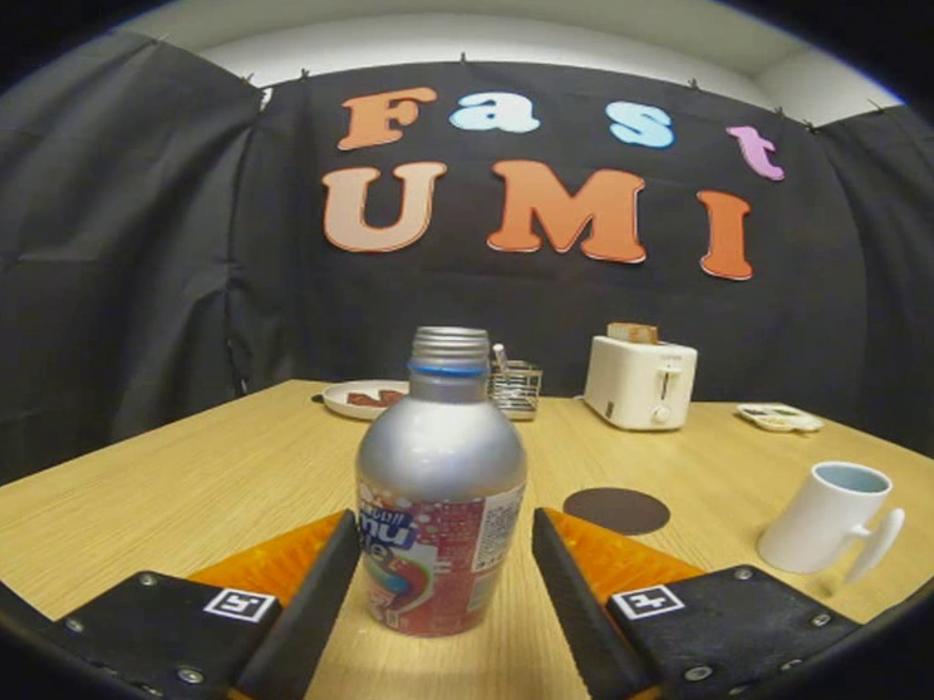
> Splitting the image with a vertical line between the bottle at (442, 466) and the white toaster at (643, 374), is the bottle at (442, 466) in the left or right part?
left
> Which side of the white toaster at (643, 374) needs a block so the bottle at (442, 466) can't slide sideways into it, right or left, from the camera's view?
left
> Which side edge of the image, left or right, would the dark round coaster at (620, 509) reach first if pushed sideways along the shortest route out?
right
